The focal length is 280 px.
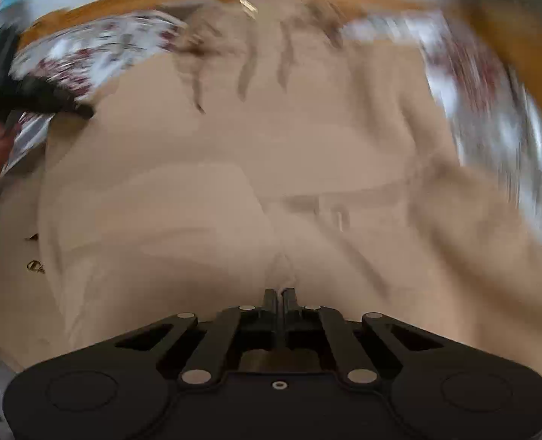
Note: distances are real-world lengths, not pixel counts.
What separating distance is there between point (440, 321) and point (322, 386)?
141mm

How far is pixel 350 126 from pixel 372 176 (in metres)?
0.079

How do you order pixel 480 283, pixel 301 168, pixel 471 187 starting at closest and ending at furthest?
pixel 480 283 → pixel 471 187 → pixel 301 168

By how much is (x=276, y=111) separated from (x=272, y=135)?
43 millimetres

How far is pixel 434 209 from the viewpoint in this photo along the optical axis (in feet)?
0.658

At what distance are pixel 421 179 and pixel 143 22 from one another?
0.621 metres

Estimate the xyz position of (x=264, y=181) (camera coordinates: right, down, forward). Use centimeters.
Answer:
(-0.6, -3.4, 25.4)

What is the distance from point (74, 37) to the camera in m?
0.391

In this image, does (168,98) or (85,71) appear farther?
(85,71)

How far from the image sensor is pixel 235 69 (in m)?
0.364

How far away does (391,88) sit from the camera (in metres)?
0.295

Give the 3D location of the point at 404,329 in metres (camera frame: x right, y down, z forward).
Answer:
(0.041, 0.033, 0.074)

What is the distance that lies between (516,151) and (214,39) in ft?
1.594

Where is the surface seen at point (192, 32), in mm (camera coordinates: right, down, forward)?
(-145, -341, 414)

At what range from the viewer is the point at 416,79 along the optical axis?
0.954 feet

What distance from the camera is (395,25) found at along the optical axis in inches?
15.13

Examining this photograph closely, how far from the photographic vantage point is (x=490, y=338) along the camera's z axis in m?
0.120

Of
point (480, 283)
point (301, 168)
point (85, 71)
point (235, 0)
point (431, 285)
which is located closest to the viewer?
point (480, 283)

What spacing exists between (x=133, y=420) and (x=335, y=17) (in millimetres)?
544

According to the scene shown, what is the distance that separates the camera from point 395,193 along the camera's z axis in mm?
227

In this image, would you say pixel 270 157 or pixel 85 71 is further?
pixel 85 71

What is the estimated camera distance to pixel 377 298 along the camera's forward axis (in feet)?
0.554

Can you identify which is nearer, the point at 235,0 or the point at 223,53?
the point at 223,53
